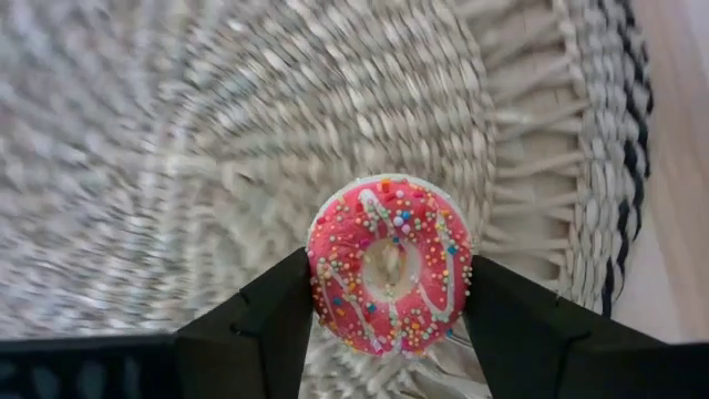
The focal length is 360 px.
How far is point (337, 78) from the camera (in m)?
0.135
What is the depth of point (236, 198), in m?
0.137
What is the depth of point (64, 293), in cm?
14.1
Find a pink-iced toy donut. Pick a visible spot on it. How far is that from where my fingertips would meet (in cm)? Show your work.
Where the fingertips would meet: at (390, 265), depth ≈ 11.0 cm
Pink-iced toy donut: at (390, 247), depth ≈ 9.4 cm
Forward = object depth − fingertip depth = 9.4 − 11.0 = -1.6 cm
Right of the fingertips ≈ -0.2 cm
Down from the fingertips ≈ -0.7 cm
Distance = √(forward² + right² + down²) = √((-1.6)² + (-0.2)² + (-0.7)²) = 1.8 cm
